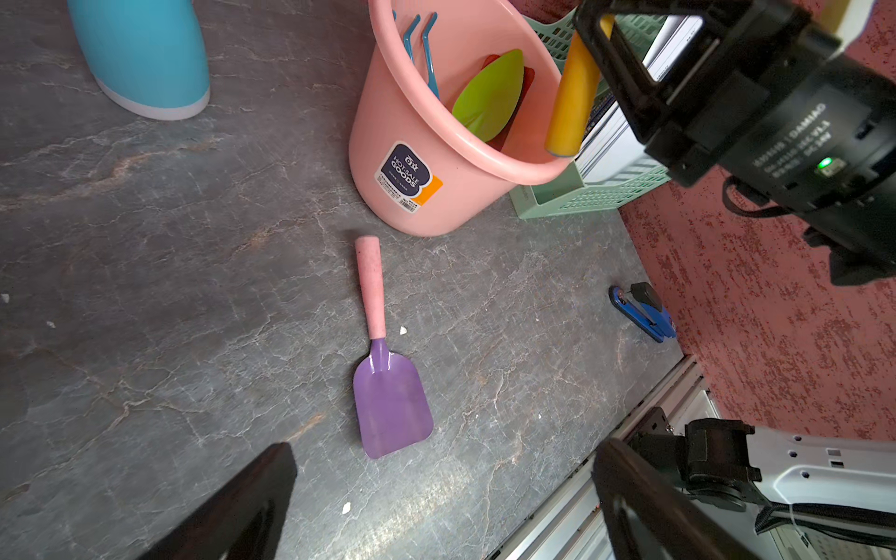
Along the gripper's forward direction, how far do the fingertips have left to the pink bucket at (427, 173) (mm)? Digits only.
224
Along the direction of approach, how far does the purple blade lie ahead of the tips (mm)? Digits only.
167
how far to strafe and how far to raise or lower to aim at the pink bucket
[mm]
left by 15; up by 39
Which way is the purple blade from the fingertips, left or right, and how far (mm)?
left by 54
